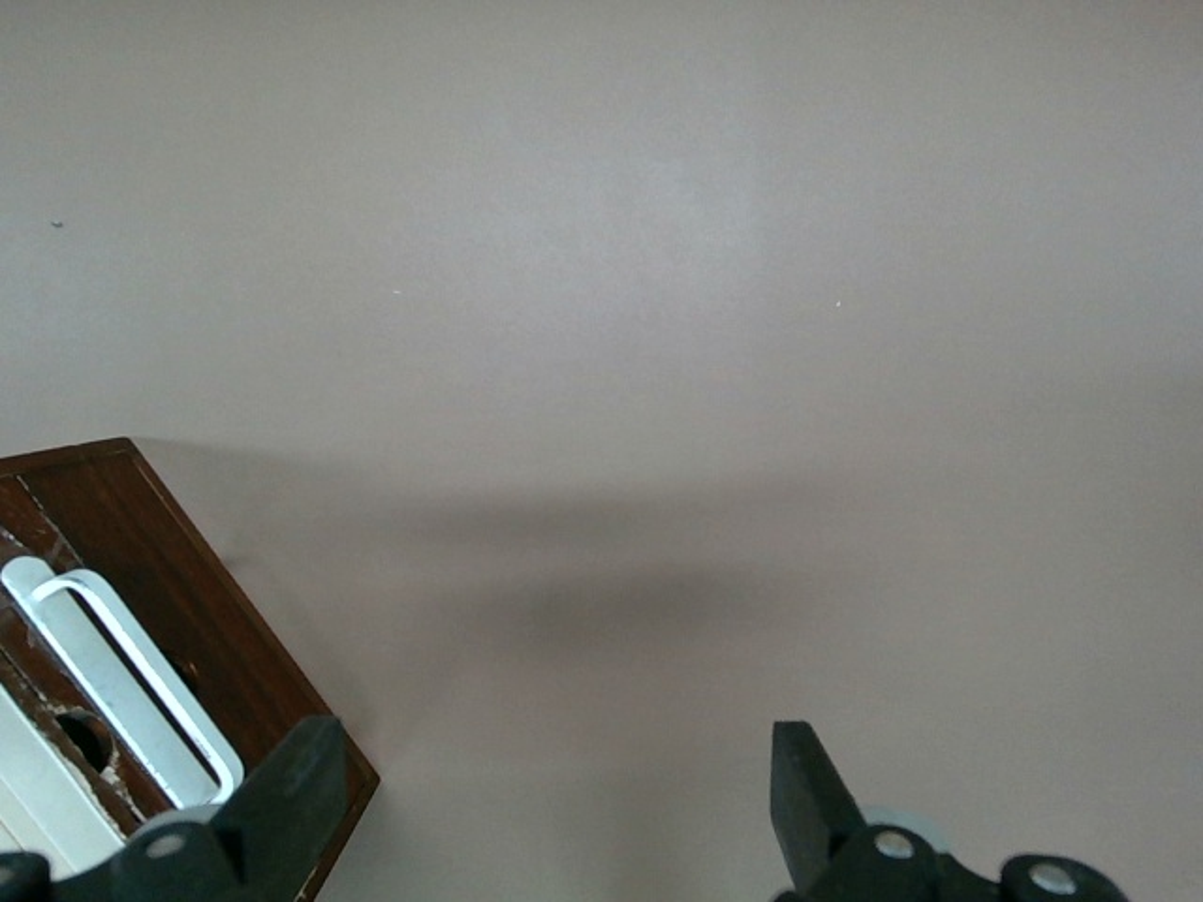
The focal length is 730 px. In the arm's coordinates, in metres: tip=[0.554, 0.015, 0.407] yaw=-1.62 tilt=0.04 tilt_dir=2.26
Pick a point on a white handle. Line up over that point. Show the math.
White handle: at (123, 677)
Going straight down, the gripper lands at: (603, 425)
Offset right in the picture ≈ -0.289 m
Offset up in the picture ≈ -0.129 m
Picture right, in the arm's axes = (cos(yaw), sin(yaw)) = (cos(-1.62), sin(-1.62)) = (-0.049, -0.999)
Picture up, in the arm's axes = (-sin(yaw), cos(yaw)) = (0.999, -0.049)
Move = offset right × picture right + offset up × picture up = -0.289 × (-0.049, -0.999) + (-0.129) × (0.999, -0.049) = (-0.115, 0.295) m
Target = tip + move = (0.554, 0.015) + (-0.115, 0.295) = (0.439, 0.310) m
Length of the move = √((-0.115)² + 0.295²) = 0.317 m
Lined up before the move (within 0.02 m)? 0.317 ≥ 0.02, so no
